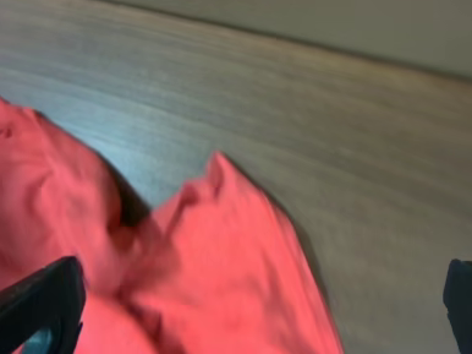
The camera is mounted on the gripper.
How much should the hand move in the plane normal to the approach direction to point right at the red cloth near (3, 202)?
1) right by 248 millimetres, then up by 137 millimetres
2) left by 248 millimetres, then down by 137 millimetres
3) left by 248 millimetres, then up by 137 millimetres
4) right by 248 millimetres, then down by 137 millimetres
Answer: 2
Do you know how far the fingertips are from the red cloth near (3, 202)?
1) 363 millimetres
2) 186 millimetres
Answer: 1
